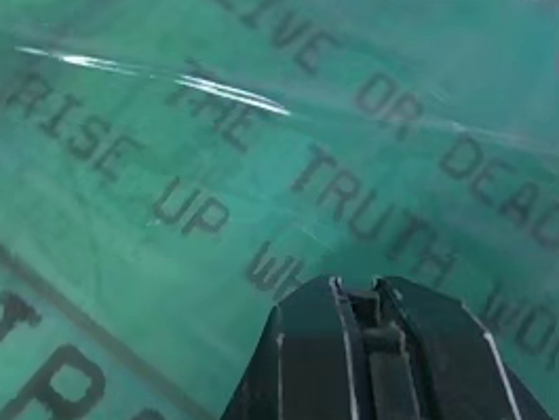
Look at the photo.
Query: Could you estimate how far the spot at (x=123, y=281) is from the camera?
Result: 10.6 cm
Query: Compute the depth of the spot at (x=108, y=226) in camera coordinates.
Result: 10.8 cm
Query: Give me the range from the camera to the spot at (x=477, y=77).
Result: 12.1 cm
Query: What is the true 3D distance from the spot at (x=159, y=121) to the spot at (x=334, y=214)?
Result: 2.7 cm
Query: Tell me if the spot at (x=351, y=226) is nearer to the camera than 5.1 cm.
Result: No
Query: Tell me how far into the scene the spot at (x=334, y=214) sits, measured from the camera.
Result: 11.3 cm
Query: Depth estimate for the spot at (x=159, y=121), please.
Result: 11.5 cm
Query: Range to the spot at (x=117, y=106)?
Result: 11.5 cm
